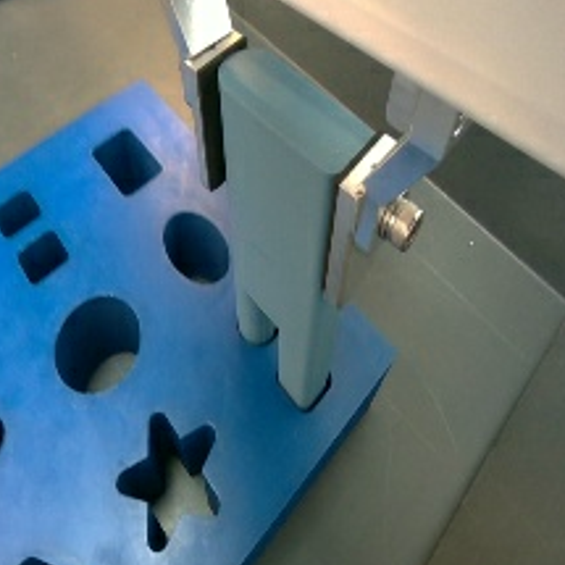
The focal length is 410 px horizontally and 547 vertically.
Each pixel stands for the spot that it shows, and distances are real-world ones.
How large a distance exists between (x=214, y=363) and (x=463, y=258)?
209 millimetres

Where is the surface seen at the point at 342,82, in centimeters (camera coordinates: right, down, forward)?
(5.2, -13.1, 36.8)

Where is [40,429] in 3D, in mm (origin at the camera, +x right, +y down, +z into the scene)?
(-112, 51, 181)

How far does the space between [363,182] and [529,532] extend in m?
0.174

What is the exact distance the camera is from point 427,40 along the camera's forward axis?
0.256 ft

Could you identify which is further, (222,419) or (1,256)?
(1,256)

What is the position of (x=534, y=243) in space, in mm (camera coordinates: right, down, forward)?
(183, -21, 309)

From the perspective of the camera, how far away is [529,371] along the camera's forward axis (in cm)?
28.1

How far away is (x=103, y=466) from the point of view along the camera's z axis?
177mm

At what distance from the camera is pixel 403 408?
0.852ft

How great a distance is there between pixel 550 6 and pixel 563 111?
1.2 cm

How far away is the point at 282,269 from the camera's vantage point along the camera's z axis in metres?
0.144

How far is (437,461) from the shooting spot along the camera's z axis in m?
0.247

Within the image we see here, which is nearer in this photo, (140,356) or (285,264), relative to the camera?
(285,264)

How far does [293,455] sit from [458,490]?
116 millimetres

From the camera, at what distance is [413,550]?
22.4 centimetres

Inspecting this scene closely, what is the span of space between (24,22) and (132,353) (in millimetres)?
310

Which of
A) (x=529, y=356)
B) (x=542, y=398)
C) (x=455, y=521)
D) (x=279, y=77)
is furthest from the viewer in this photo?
(x=529, y=356)

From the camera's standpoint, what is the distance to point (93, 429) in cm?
18.3

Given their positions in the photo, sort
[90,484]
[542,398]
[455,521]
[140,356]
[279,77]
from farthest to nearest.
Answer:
[542,398] → [455,521] → [140,356] → [90,484] → [279,77]

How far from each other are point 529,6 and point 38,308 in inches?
8.75

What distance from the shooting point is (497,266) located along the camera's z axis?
31.7 cm

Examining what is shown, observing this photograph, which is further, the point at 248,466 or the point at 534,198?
the point at 534,198
